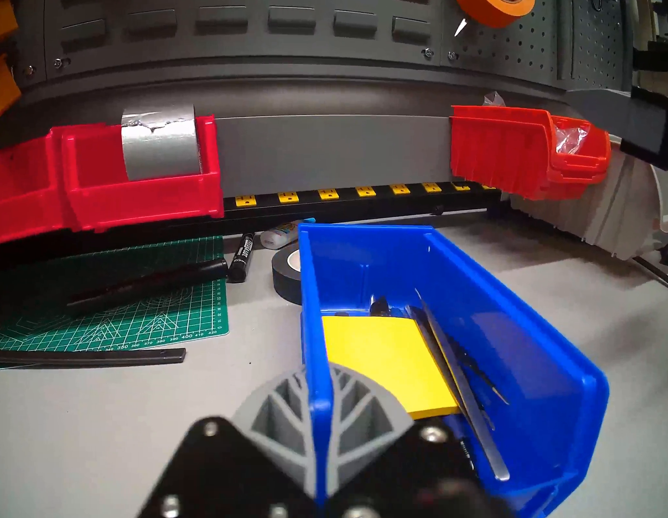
Prompt: Measure how much further back the surface at <493, 131> is relative to the surface at <395, 471>.
Response: About 26.9 cm

Prompt: Depth comparison between the surface at <119, 62> and the surface at <588, 392>: which is farther?
Response: The surface at <119, 62>

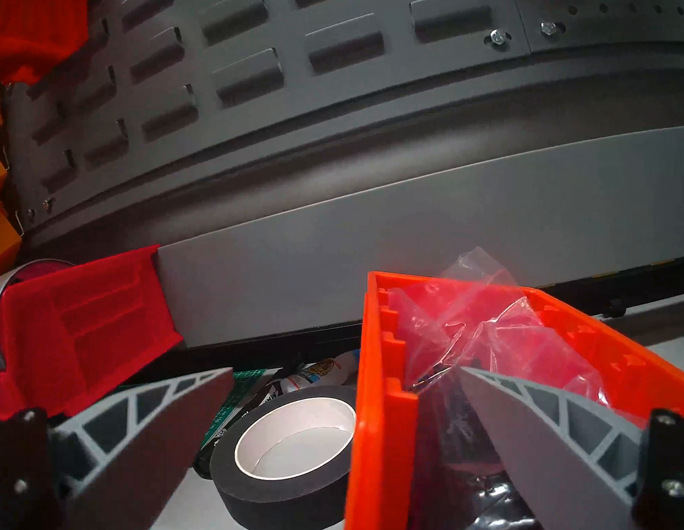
Prompt: Measure how much further back the surface at <204, 266> is relative to the surface at <42, 289>.
Response: About 8.0 cm

Prompt: Depth comparison between the surface at <182, 106> and the surface at <631, 169>: which is farther?
Response: The surface at <182, 106>

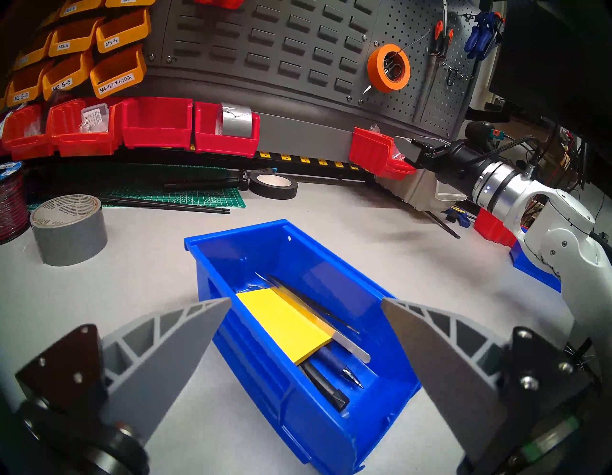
Prompt: Measure how much further back the surface at <364, 181> is relative to the surface at <435, 70>.
Response: About 24.4 cm

Prompt: Depth comparison between the surface at <454, 223> and the surface at <93, 301>: which is farther?
Response: The surface at <454, 223>

